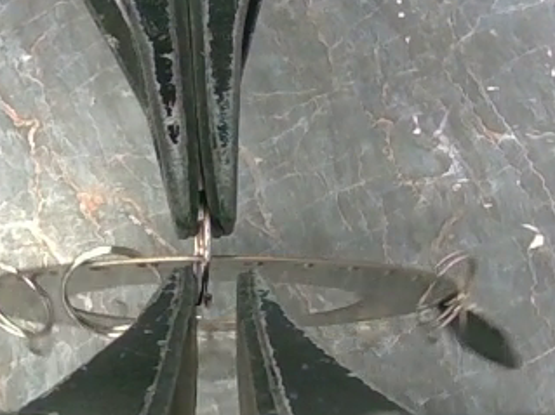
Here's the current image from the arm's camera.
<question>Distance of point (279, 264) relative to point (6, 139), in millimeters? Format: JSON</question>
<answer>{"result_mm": 135}</answer>
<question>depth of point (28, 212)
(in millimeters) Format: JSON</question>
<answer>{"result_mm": 324}</answer>
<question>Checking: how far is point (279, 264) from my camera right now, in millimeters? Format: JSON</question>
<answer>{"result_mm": 327}</answer>
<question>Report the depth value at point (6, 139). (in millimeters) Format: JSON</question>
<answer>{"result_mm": 332}</answer>
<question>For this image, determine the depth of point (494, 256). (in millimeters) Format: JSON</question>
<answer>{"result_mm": 339}</answer>
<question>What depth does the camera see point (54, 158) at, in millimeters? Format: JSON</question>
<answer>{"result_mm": 331}</answer>
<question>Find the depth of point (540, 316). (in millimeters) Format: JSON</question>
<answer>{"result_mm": 333}</answer>
